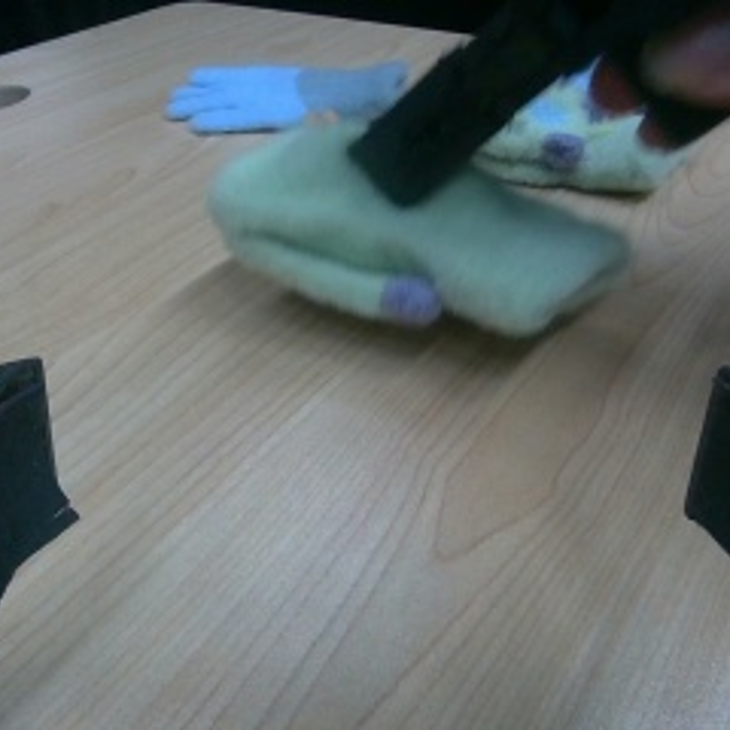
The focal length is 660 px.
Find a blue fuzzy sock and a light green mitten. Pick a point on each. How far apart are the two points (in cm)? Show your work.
Blue fuzzy sock: pixel (235, 98), depth: about 35.4 cm
Light green mitten: pixel (482, 253), depth: about 17.5 cm
Difference across the image: about 14.2 cm
Depth difference = 35.4 - 17.5 = 17.9 cm
Straight-line distance = sqrt(difference across the image^2 + depth difference^2) = sqrt(14.2^2 + 17.9^2) = 22.8 cm
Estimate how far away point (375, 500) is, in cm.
15.6
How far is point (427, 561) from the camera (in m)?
0.143
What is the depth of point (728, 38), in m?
0.123
